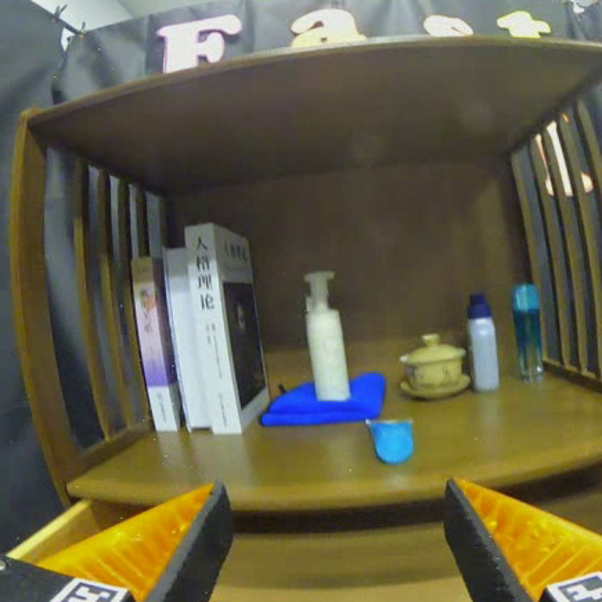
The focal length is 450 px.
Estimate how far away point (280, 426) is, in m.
0.49
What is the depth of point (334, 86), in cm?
36.3
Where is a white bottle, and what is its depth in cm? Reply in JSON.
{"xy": [323, 318], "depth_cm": 54.5}
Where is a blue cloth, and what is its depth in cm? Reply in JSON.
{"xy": [298, 408], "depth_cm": 50.2}
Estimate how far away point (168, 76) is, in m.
0.32
